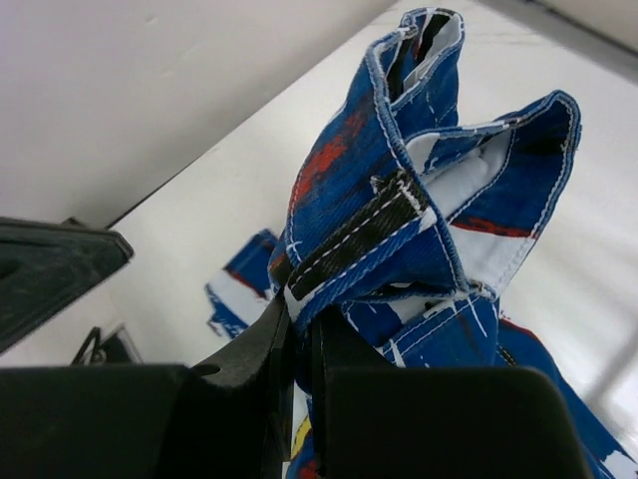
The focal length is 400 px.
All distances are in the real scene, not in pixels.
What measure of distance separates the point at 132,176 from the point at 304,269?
22.36 inches

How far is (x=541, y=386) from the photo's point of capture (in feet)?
0.110

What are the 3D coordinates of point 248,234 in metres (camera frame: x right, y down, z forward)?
(-0.096, -0.011, 0.522)

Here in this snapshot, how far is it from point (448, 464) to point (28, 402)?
3.4cm

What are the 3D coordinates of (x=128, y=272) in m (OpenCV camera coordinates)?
(-0.266, 0.042, 0.541)

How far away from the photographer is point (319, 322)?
0.103 metres

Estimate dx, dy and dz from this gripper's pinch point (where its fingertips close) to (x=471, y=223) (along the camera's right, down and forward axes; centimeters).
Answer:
(6.9, -2.7, 1.9)

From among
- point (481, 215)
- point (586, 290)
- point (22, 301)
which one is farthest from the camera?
point (586, 290)

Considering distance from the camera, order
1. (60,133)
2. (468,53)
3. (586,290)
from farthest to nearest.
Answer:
(468,53)
(60,133)
(586,290)

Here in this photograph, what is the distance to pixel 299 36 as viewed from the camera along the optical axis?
1.865ft

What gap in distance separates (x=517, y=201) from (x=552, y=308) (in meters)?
0.303

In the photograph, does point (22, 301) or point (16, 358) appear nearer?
point (22, 301)

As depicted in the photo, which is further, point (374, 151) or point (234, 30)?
point (234, 30)

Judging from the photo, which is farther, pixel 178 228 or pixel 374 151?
pixel 178 228

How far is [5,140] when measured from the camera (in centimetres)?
44.9

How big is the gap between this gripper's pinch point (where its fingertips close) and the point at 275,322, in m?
0.046

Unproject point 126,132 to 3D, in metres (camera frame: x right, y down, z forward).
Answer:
(-0.263, -0.149, 0.528)

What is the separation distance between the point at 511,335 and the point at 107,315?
48.9cm

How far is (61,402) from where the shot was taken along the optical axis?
0.105 ft

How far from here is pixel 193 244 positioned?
535 mm

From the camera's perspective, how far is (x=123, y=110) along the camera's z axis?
19.77 inches

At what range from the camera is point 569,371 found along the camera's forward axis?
1.253ft

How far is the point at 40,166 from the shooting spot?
0.495 meters

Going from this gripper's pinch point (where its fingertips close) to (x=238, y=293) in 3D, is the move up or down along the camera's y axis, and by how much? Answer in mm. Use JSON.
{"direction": "down", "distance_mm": 45}

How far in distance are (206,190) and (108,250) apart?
17.32 inches

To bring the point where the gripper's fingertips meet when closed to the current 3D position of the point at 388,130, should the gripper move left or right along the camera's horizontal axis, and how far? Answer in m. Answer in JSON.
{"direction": "right", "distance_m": 0.022}

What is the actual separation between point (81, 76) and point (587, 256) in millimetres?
596
